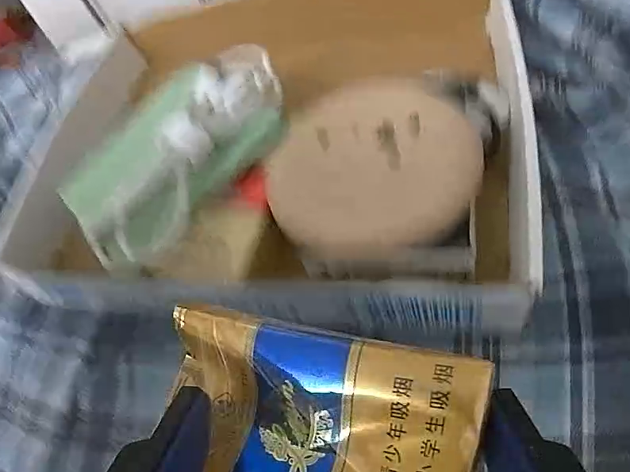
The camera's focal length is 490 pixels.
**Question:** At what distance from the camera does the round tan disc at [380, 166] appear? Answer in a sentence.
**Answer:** The round tan disc at [380, 166] appears at a camera distance of 17.0 cm.

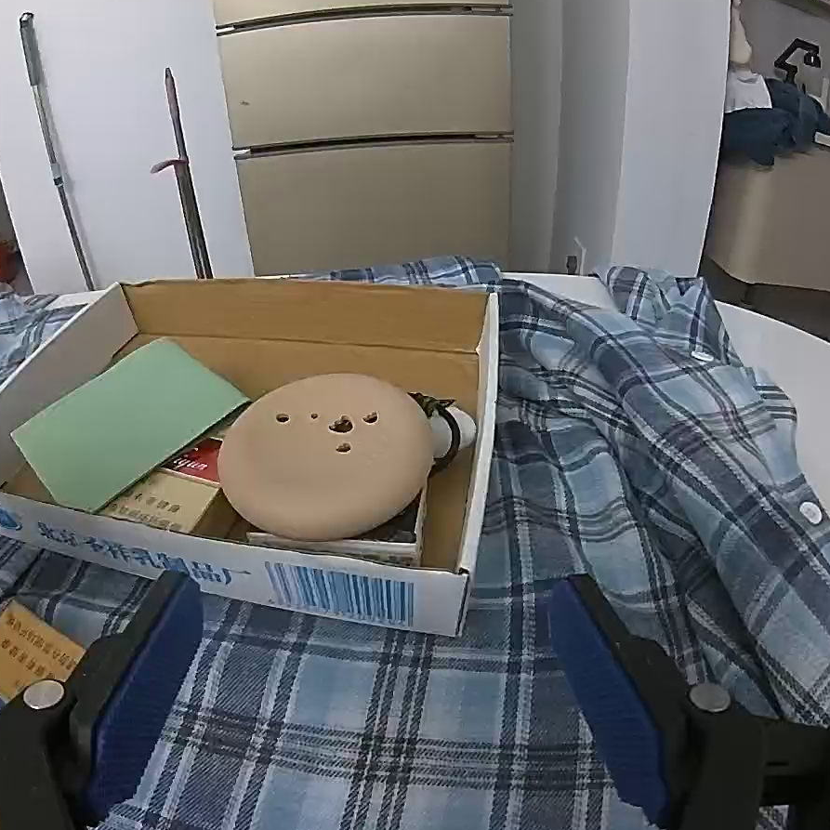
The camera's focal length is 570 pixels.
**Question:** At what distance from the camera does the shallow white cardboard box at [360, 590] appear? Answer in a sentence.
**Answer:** The shallow white cardboard box at [360, 590] appears at a camera distance of 18.0 cm.

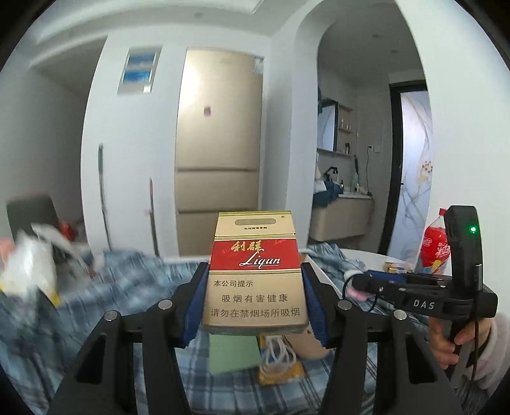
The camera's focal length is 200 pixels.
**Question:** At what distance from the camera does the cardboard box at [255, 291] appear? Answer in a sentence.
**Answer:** The cardboard box at [255, 291] appears at a camera distance of 10.1 cm.

